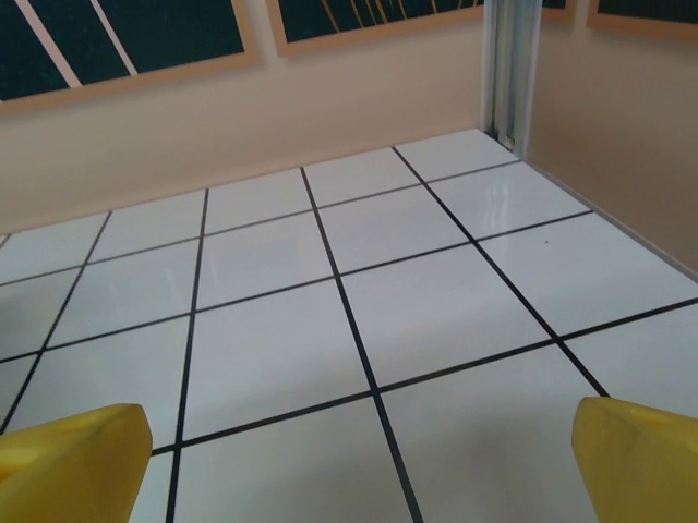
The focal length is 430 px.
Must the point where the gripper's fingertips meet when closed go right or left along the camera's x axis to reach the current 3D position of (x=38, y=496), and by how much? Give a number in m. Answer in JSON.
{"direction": "left", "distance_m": 0.048}

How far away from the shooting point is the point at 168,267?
338 mm

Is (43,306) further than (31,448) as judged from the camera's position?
Yes

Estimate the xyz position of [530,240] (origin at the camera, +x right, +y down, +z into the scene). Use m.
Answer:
(0.127, -0.018, 0.301)

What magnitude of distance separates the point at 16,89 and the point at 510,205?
45.8 centimetres

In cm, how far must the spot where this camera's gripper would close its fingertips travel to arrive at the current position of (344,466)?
11.0

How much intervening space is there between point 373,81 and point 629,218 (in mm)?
282

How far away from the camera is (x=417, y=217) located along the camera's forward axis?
34.5 cm

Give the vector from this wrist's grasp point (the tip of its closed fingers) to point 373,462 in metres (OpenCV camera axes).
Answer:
(0.009, 0.052, 0.095)

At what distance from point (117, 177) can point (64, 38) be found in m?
0.13

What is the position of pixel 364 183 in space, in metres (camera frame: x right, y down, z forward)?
(0.015, -0.078, 0.406)

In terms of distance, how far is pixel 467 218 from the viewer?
0.33 meters

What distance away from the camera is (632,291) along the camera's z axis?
24.8 centimetres

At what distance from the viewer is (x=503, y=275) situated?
0.28 metres

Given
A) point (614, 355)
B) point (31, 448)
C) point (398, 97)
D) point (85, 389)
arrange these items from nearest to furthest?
point (31, 448) → point (614, 355) → point (85, 389) → point (398, 97)

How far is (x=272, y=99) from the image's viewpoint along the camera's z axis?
1.474 feet

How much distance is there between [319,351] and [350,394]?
37mm

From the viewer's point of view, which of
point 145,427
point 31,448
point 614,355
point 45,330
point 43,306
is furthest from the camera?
point 43,306

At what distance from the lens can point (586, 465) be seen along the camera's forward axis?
0.288 feet

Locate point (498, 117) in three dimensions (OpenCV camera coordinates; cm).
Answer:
(17.1, -17.0, 48.8)

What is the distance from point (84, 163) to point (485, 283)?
1.364 ft

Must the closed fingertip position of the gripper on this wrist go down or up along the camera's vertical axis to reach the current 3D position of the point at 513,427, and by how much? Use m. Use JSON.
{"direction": "down", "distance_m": 0.038}

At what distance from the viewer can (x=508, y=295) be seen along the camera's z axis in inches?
10.23

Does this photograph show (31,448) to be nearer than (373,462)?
Yes

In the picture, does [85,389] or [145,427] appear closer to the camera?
[145,427]

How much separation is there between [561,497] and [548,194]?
246 mm

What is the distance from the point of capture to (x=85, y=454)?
74 mm
